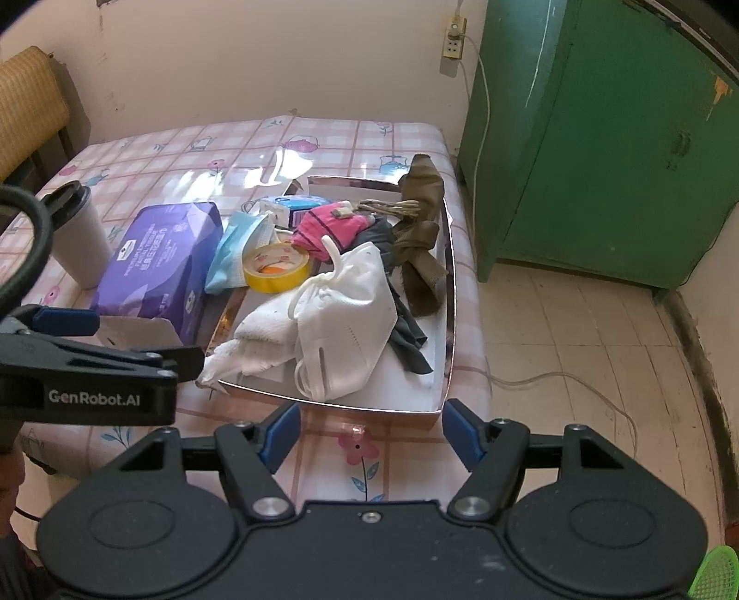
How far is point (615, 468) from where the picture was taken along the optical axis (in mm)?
61

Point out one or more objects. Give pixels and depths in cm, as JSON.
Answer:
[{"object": "white folded respirator mask", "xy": [347, 323], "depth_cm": 24.5}, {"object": "dark grey sock", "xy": [407, 342], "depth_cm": 27.5}, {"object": "shallow copper-rimmed cardboard tray", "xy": [451, 296], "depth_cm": 30.5}, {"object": "olive fabric strap", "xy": [423, 240], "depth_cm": 33.5}]

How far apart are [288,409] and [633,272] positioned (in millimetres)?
1168

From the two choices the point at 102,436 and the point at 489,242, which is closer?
the point at 102,436

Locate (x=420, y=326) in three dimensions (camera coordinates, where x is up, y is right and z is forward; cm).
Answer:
(-0.2, 4.2, 30.3)

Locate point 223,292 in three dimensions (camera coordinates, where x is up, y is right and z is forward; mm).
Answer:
(31, -146, 314)

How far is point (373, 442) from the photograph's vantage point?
24.4 centimetres

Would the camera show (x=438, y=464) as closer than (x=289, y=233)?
Yes

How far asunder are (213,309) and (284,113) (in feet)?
3.74

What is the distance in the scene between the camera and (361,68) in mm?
967

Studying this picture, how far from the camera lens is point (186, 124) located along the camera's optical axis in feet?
3.54

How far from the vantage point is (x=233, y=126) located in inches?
22.70

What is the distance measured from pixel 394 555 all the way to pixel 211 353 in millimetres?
252

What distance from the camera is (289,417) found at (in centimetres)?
11.3

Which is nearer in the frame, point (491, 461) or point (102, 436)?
point (491, 461)

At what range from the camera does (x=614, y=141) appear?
54.7 cm

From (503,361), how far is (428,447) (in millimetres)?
646

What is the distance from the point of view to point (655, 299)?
38.55 inches
